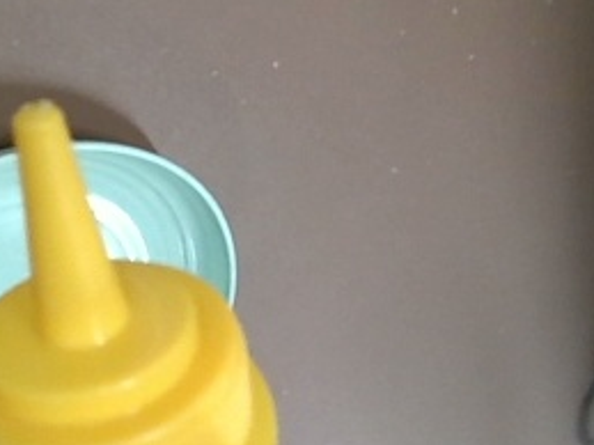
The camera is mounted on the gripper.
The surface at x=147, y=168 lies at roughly 35.2 cm from the camera.
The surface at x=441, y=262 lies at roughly 57.7 cm from the camera.
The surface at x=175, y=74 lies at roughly 36.4 cm from the camera.
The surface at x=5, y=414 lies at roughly 9.4 cm from the camera.
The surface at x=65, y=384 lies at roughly 9.5 cm from the camera.
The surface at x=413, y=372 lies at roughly 63.0 cm from the camera.
